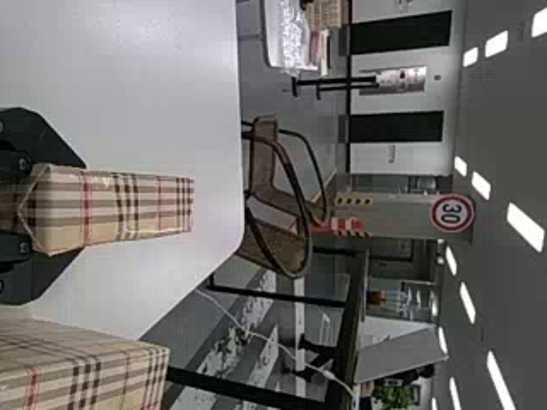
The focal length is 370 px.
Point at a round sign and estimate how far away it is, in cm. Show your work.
Location: (452, 212)
Edge pixels: (452, 195), (452, 231)
Size in pixels = 231 - 195 = 36 px
True size ≈ 41.9 cm
Depth = focal length × true size / size in pixels = 370 × 41.9 / 36 = 430.6 cm
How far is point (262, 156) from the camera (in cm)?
187.8
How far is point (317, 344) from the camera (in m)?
5.246
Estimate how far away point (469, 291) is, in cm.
690.8
